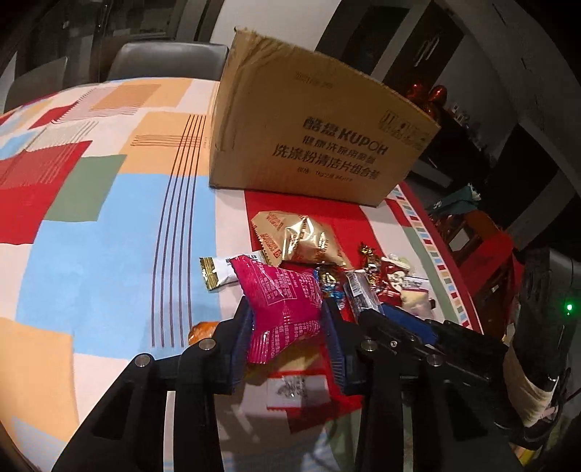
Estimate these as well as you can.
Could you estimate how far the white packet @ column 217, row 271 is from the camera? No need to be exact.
It's 0.16 m away.
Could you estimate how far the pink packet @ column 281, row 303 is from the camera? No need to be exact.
It's 0.12 m away.
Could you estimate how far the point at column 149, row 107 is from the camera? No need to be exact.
It's 0.28 m away.
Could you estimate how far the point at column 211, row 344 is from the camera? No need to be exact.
It's 0.08 m away.
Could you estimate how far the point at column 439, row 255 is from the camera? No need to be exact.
It's 0.31 m away.
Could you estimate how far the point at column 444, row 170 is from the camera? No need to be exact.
It's 2.63 m away.
